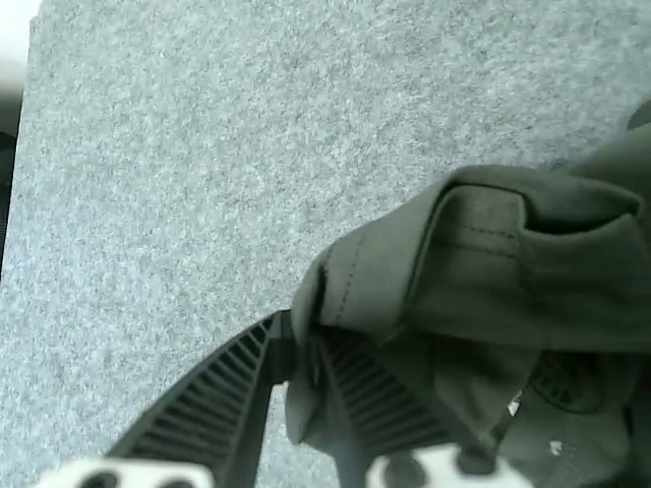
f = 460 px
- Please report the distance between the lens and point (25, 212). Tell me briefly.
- 40.6 centimeters or so.
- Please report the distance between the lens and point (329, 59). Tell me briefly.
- 26.7 centimeters or so.
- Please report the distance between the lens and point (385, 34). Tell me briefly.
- 24.9 centimeters or so.
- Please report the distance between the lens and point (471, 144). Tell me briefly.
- 21.4 centimeters or so.
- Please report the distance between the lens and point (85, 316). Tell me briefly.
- 33.4 centimeters or so.
